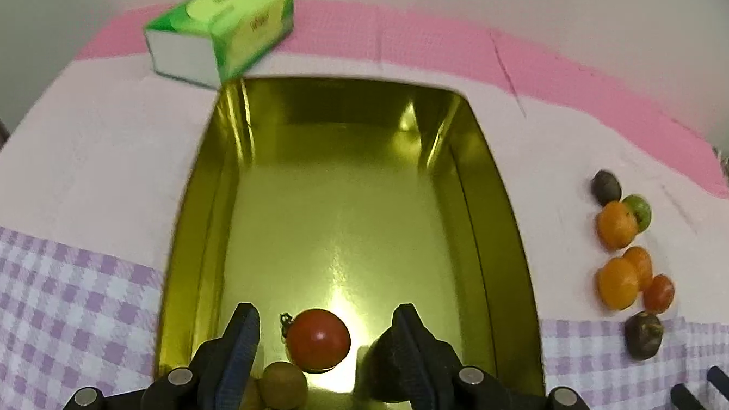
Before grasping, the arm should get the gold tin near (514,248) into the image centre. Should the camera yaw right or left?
Right

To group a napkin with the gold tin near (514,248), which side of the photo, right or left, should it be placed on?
Right

